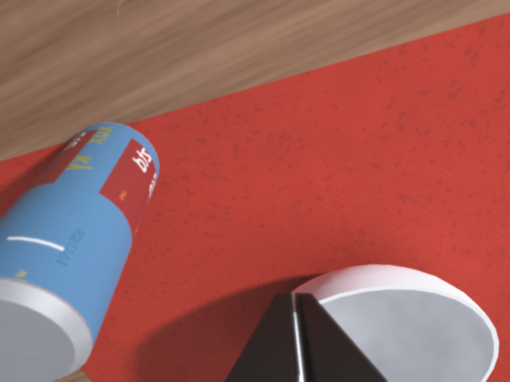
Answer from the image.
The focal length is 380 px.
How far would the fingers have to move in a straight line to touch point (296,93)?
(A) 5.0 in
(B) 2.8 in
A
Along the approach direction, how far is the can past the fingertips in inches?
0.3 in
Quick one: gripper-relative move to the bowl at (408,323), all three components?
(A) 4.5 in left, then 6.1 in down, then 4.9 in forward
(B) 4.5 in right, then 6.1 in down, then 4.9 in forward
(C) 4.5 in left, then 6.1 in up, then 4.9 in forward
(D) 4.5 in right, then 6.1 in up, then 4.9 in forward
B
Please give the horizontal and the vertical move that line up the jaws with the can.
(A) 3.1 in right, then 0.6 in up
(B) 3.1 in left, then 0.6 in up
B
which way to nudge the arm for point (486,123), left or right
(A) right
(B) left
A
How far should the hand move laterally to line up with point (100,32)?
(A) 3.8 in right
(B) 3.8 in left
B
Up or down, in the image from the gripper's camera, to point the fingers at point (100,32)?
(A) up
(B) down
A
